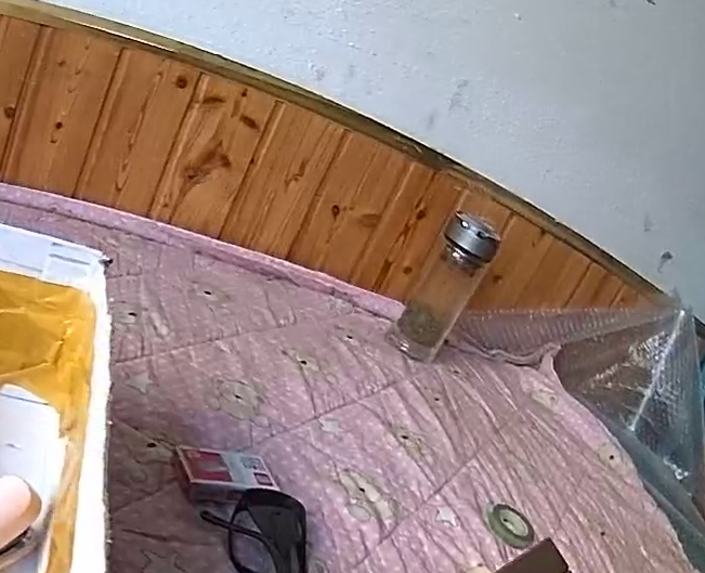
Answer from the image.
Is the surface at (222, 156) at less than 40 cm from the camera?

No

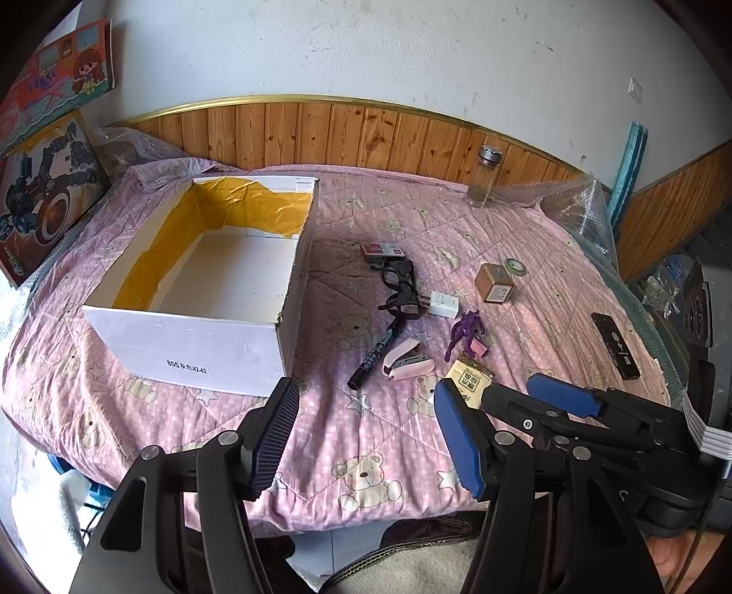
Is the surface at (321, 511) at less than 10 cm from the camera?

No

